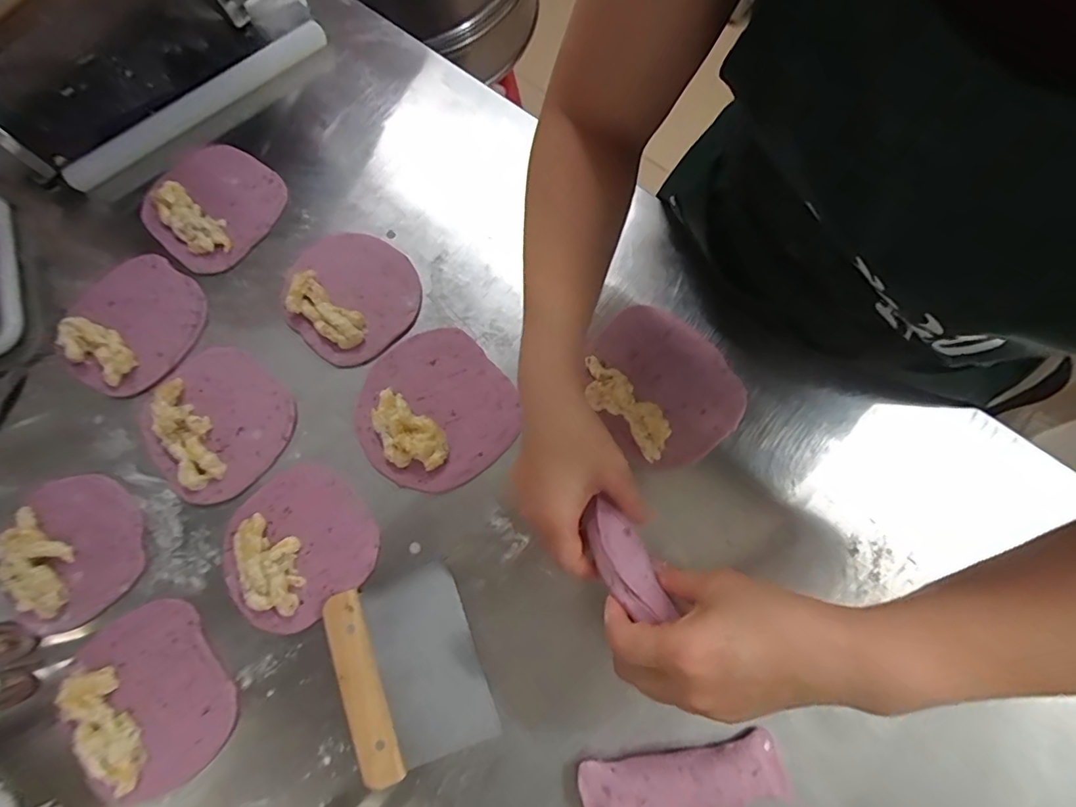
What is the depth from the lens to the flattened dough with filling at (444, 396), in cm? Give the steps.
Opposite edges: (374, 467), (492, 362)
Real size across the view ≈ 14.8 cm
Size in pixels = sqrt((492 - 374)^2 + (467 - 362)^2) = 158 px
Focal length ≈ 520 px
Depth = focal length * real size / size in pixels = 520 * 14.8 / 158 = 48.7 cm
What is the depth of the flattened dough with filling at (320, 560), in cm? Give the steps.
Opposite edges: (232, 599), (358, 498)
Real size across the view ≈ 14.2 cm
Size in pixels = sqrt((358 - 232)^2 + (599 - 498)^2) = 161 px
Depth = focal length * real size / size in pixels = 520 * 14.2 / 161 = 45.9 cm
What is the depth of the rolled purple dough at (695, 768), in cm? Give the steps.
Opposite edges: (580, 797), (780, 760)
Real size across the view ≈ 15.8 cm
Size in pixels = sqrt((780 - 580)^2 + (797 - 760)^2) = 203 px
Depth = focal length * real size / size in pixels = 520 * 15.8 / 203 = 40.5 cm
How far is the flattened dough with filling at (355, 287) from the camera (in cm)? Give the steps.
Opposite edges: (285, 290), (422, 290)
Real size across the view ≈ 13.8 cm
Size in pixels = 422 - 285 = 137 px
Depth = focal length * real size / size in pixels = 520 * 13.8 / 137 = 52.4 cm
